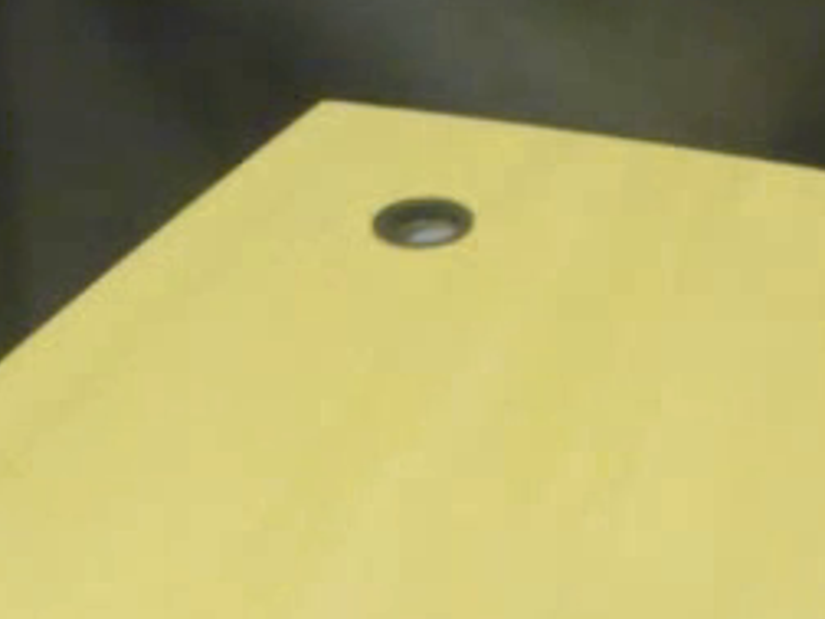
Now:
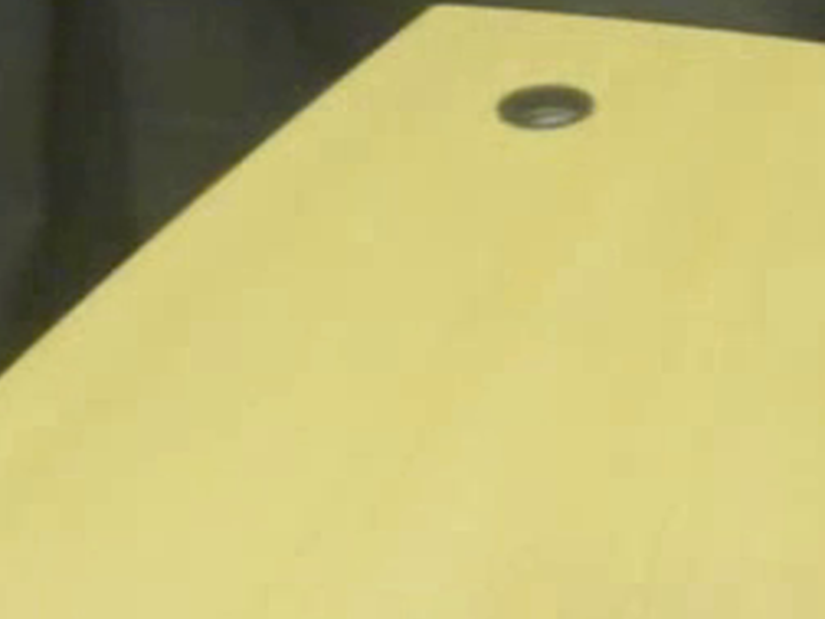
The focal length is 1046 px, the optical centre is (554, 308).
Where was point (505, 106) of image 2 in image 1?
[386, 217]
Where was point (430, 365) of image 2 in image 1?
[277, 502]
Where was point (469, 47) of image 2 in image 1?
[355, 148]
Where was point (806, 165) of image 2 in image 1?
[690, 284]
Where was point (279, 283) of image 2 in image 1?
[133, 403]
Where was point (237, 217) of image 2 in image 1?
[98, 327]
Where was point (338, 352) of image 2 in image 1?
[185, 483]
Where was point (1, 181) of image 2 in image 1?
out of view
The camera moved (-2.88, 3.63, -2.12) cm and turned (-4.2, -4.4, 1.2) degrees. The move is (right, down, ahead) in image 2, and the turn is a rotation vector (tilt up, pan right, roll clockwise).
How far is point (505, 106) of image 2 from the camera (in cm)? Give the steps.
Match in image 1: (386, 217)
Lens distortion: too large to triangulate
Depth: about 70.0 cm
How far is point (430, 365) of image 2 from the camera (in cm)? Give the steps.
Match in image 1: (277, 502)
Lens distortion: too large to triangulate
Depth: about 47.5 cm
